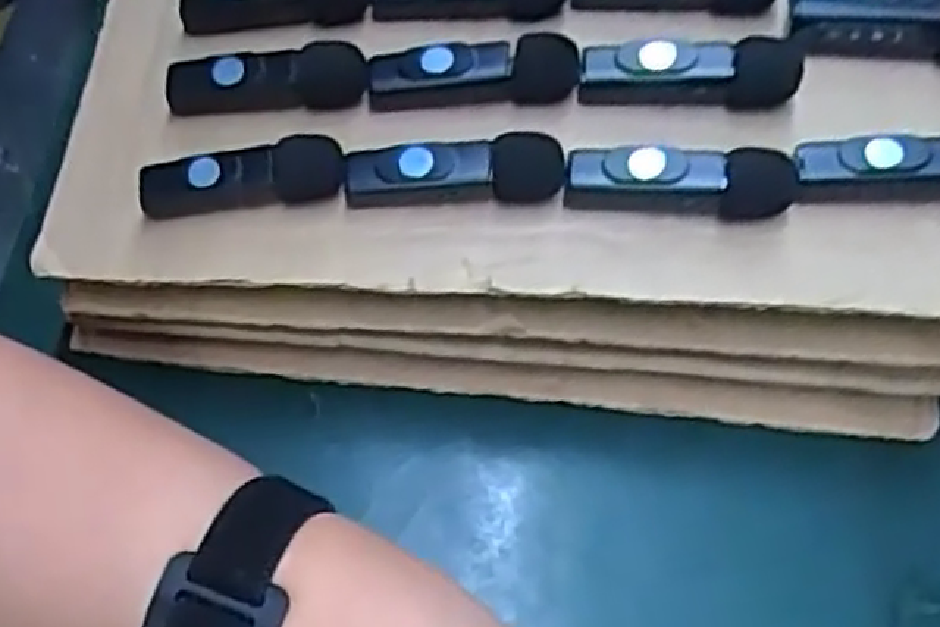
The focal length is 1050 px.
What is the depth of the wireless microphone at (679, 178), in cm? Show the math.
Edge pixels: (566, 179), (796, 187)
Actual size across the view ≈ 6.7 cm
Size in the image = sqrt((796 - 566)^2 + (187 - 179)^2) = 230 px
Depth = focal length * actual size / size in the image = 1050 * 6.7 / 230 = 30.6 cm
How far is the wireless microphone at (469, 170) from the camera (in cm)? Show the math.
Edge pixels: (345, 171), (566, 168)
Actual size across the view ≈ 6.6 cm
Size in the image = sqrt((566 - 345)^2 + (171 - 168)^2) = 221 px
Depth = focal length * actual size / size in the image = 1050 * 6.6 / 221 = 31.4 cm
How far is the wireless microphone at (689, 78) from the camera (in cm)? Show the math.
Edge pixels: (579, 72), (802, 72)
Actual size across the view ≈ 6.8 cm
Size in the image = 802 - 579 = 223 px
Depth = focal length * actual size / size in the image = 1050 * 6.8 / 223 = 32.0 cm
